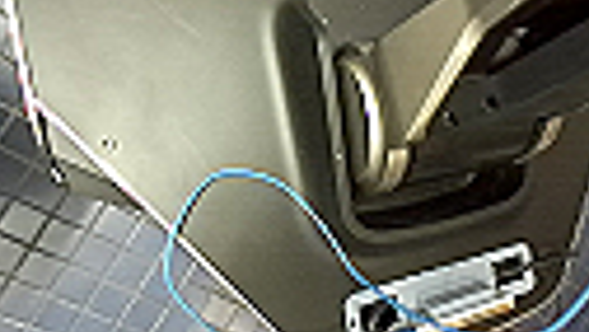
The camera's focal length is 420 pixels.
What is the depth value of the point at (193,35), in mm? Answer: 358
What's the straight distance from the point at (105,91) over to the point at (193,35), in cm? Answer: 8.3
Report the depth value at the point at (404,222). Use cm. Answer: 38.4
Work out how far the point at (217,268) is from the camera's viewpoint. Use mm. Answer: 350
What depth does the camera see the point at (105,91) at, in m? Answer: 0.339
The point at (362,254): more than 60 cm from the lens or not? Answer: No
